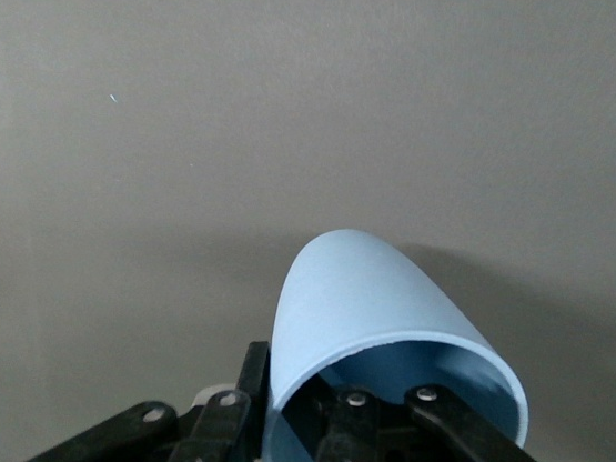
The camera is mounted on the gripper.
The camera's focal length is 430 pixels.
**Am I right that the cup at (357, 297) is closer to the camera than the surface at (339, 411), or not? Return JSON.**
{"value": false}

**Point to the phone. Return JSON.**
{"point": null}

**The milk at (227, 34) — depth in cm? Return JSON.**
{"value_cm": null}

